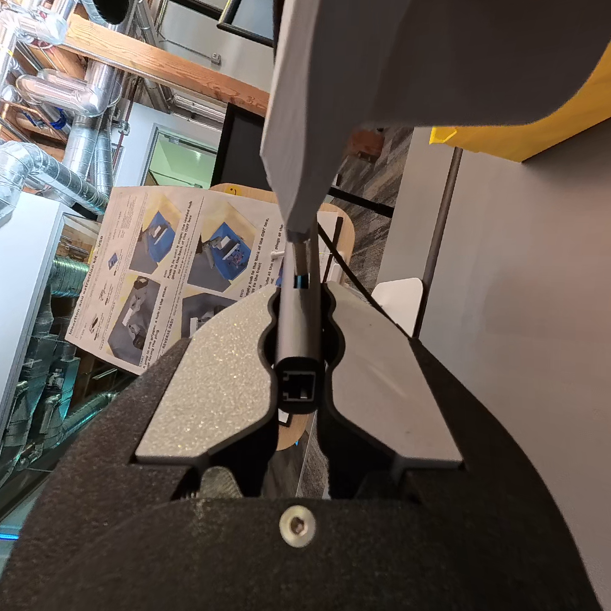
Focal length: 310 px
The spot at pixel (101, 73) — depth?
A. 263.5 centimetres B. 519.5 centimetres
A. 263.5 centimetres
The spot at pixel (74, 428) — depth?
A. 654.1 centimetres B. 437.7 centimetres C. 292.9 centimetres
B. 437.7 centimetres
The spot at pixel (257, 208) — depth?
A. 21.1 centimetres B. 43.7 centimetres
B. 43.7 centimetres
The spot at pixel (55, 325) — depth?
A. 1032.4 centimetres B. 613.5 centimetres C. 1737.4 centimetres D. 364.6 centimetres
D. 364.6 centimetres
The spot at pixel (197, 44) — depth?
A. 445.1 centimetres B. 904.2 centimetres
A. 445.1 centimetres
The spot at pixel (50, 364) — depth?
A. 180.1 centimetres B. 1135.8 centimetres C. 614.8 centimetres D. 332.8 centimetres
D. 332.8 centimetres
